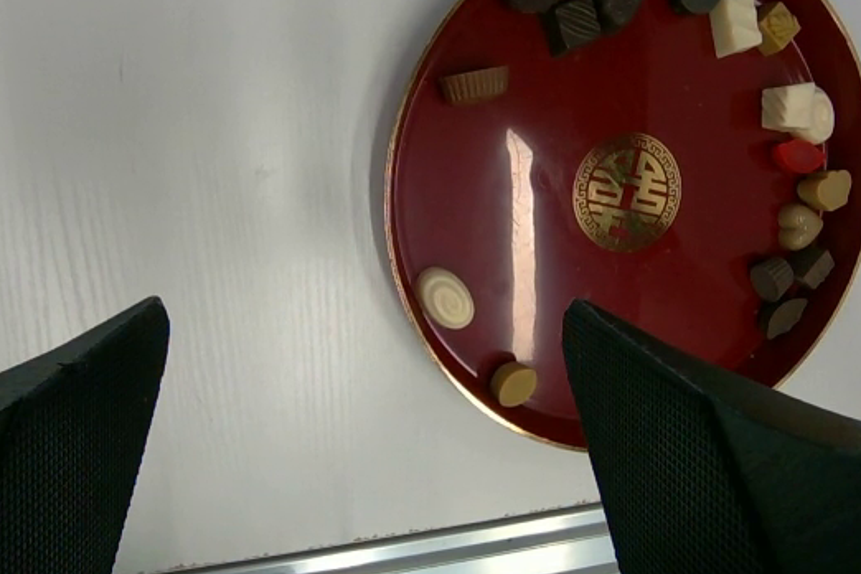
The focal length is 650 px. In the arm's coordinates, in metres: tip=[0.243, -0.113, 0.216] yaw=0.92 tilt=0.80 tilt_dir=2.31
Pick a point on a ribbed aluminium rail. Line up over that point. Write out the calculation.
Ribbed aluminium rail: pixel (426, 569)
Spot straight below the gripper: (297, 235)
Gap right in the image ≈ 0.076 m
Gap up in the image ≈ -0.204 m
Image right, in the arm's axes = (cos(yaw), sin(yaw)) = (cos(0.92), sin(0.92)) = (0.606, 0.796)
Image up, in the arm's axes = (-sin(yaw), cos(yaw)) = (-0.796, 0.606)
Move = gap right × image right + gap up × image up = 0.076 × (0.606, 0.796) + (-0.204) × (-0.796, 0.606) = (0.208, -0.063) m
Target = tip + move = (0.243, -0.113) + (0.208, -0.063) = (0.451, -0.176) m
Distance to move = √(0.208² + (-0.063)²) = 0.217 m
Lined up already (within 0.02 m)? 0.217 ≥ 0.02, so no
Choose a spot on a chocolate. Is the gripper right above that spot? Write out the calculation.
Chocolate: pixel (578, 17)
Spot straight below the gripper: (297, 235)
Gap right in the image ≈ 0.148 m
Gap up in the image ≈ 0.116 m
Image right, in the arm's axes = (cos(yaw), sin(yaw)) = (cos(0.92), sin(0.92)) = (0.606, 0.796)
Image up, in the arm's axes = (-sin(yaw), cos(yaw)) = (-0.796, 0.606)
Move = gap right × image right + gap up × image up = 0.148 × (0.606, 0.796) + 0.116 × (-0.796, 0.606) = (-0.003, 0.188) m
Target = tip + move = (0.243, -0.113) + (-0.003, 0.188) = (0.240, 0.075) m
Distance to move = √((-0.003)² + 0.188²) = 0.188 m
Lined up (within 0.02 m)? 0.188 ≥ 0.02, so no
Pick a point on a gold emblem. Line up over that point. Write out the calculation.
Gold emblem: pixel (629, 190)
Spot straight below the gripper: (297, 235)
Gap right in the image ≈ 0.193 m
Gap up in the image ≈ 0.024 m
Image right, in the arm's axes = (cos(yaw), sin(yaw)) = (cos(0.92), sin(0.92)) = (0.606, 0.796)
Image up, in the arm's axes = (-sin(yaw), cos(yaw)) = (-0.796, 0.606)
Move = gap right × image right + gap up × image up = 0.193 × (0.606, 0.796) + 0.024 × (-0.796, 0.606) = (0.098, 0.168) m
Target = tip + move = (0.243, -0.113) + (0.098, 0.168) = (0.341, 0.055) m
Distance to move = √(0.098² + 0.168²) = 0.194 m
Lined up already (within 0.02 m)? 0.194 ≥ 0.02, so no
